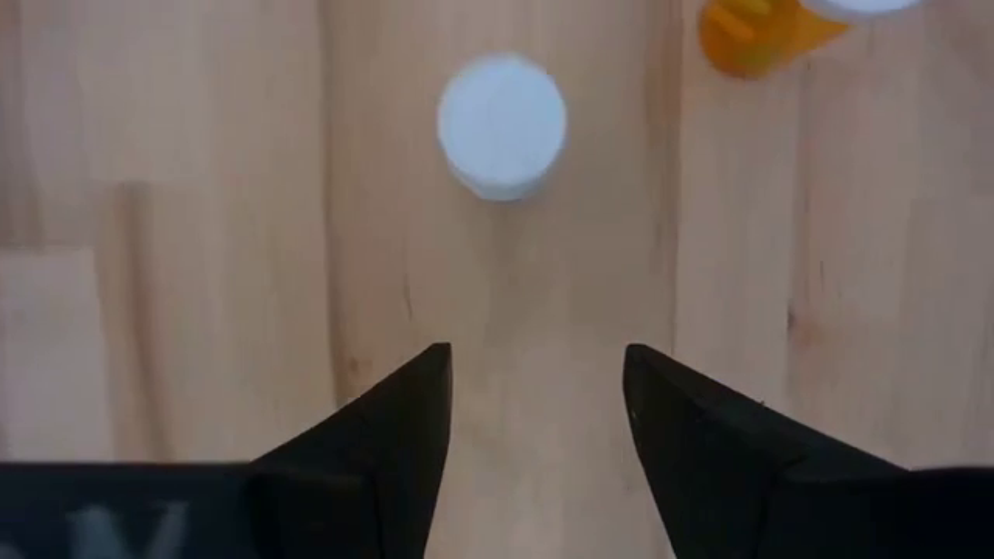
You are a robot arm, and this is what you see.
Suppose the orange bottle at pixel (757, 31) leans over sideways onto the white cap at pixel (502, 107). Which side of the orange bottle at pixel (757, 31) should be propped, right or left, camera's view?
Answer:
left
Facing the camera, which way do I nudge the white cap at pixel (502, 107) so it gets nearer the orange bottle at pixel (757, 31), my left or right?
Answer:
left
